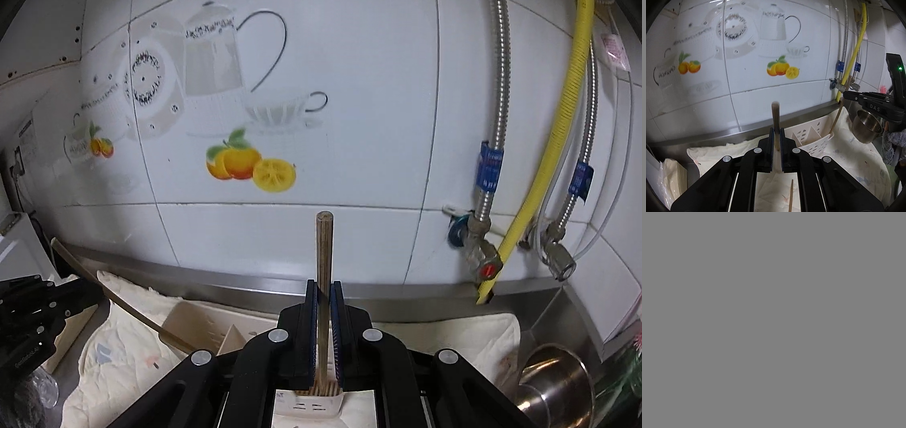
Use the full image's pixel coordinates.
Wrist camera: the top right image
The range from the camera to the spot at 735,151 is 26.4 cm.
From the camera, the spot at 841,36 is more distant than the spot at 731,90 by 3.6 cm.
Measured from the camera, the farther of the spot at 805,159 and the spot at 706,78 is the spot at 706,78.
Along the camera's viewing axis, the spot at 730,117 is 26.4 cm out.
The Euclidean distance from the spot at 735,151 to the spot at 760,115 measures 13.9 cm.
